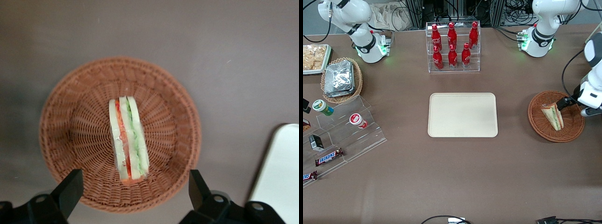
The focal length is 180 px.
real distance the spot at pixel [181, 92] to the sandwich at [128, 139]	4.7 inches
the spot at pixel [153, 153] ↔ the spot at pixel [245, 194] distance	9.2 inches
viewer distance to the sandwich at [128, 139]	11.4 inches
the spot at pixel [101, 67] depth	12.3 inches
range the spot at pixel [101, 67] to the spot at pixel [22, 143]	9.7 inches
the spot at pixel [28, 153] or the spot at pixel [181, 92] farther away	the spot at pixel [28, 153]
